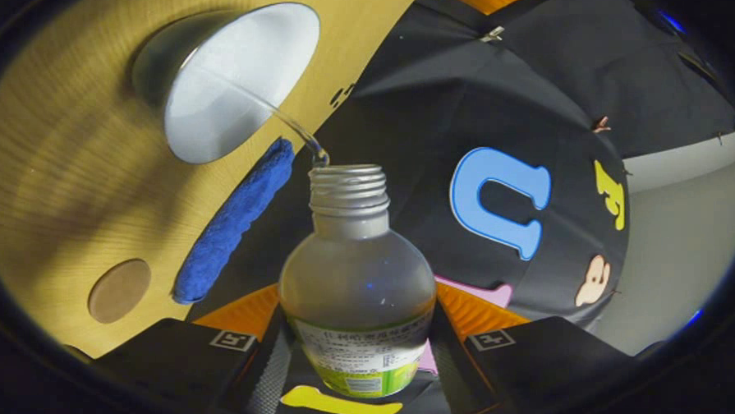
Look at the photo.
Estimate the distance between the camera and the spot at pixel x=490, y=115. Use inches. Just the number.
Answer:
20.3
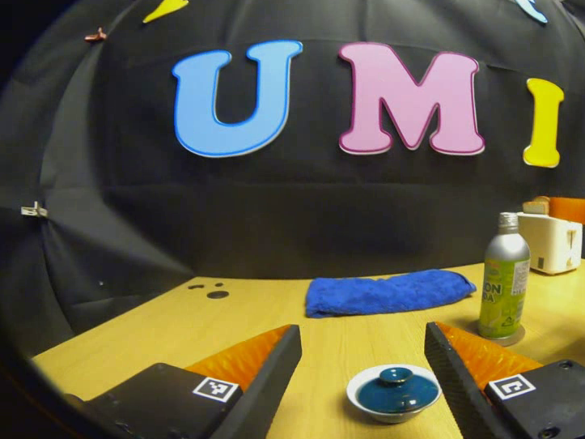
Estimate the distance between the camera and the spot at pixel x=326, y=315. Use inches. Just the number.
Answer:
17.7
